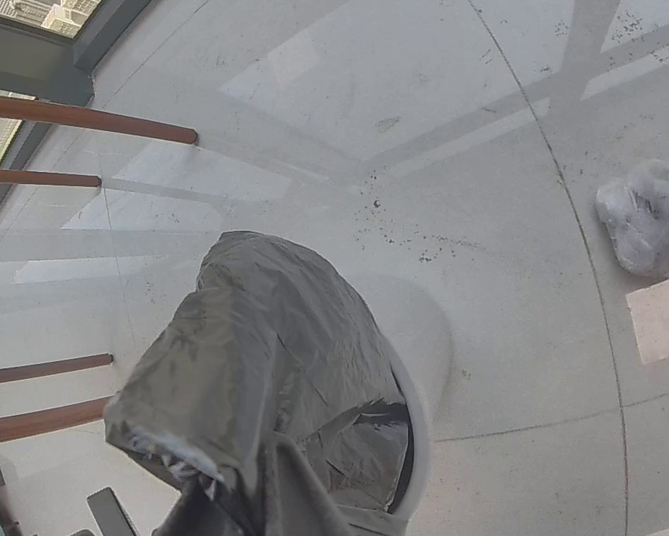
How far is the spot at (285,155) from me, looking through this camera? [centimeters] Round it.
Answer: 51
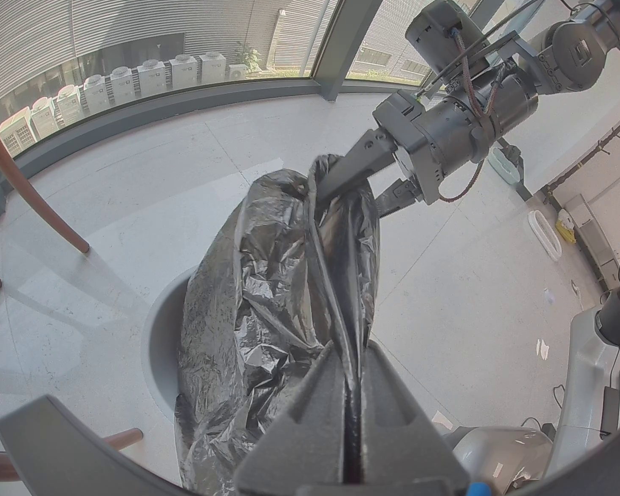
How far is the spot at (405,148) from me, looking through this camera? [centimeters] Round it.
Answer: 14
